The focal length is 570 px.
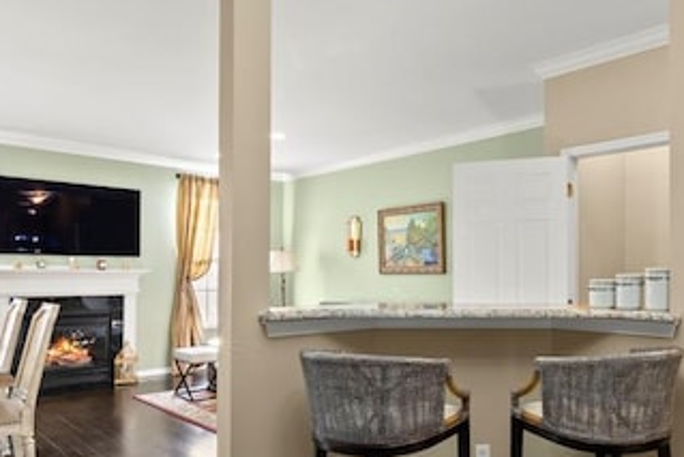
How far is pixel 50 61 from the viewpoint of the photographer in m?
4.45

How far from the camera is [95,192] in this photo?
23.4 feet

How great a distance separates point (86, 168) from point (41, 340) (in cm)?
377

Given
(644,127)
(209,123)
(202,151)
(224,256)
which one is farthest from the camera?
(202,151)

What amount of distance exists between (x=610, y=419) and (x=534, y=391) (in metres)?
0.62

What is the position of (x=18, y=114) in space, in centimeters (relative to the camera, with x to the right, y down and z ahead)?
(-286, -100, 593)

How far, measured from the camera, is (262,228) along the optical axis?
2.39 metres

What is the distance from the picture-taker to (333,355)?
1.93 metres

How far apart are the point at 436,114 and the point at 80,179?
4135mm

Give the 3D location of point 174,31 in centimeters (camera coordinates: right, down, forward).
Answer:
(-97, -118, 382)

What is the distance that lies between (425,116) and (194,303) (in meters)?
3.90

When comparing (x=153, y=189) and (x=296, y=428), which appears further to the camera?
(x=153, y=189)

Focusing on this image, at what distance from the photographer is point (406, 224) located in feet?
22.0

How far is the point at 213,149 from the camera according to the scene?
24.1 ft

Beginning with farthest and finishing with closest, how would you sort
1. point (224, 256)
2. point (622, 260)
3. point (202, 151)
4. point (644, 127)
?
point (202, 151)
point (622, 260)
point (644, 127)
point (224, 256)

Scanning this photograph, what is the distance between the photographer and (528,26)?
344 cm

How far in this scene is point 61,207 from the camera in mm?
6912

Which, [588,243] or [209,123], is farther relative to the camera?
[209,123]

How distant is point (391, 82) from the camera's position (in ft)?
15.1

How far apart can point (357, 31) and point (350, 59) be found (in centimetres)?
47

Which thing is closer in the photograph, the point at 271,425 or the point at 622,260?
the point at 271,425

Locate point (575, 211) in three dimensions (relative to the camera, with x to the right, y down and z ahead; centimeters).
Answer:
(156, -11, 360)

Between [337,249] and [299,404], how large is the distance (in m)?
5.42
